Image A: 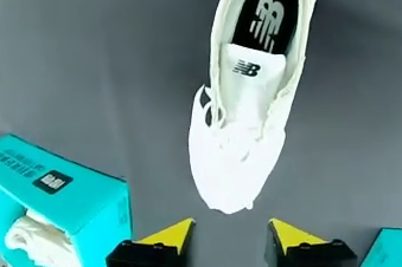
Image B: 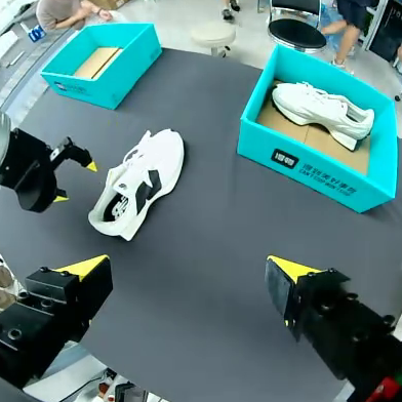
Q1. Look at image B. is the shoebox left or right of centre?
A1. right

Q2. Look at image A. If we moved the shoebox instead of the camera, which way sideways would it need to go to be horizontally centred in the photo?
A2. right

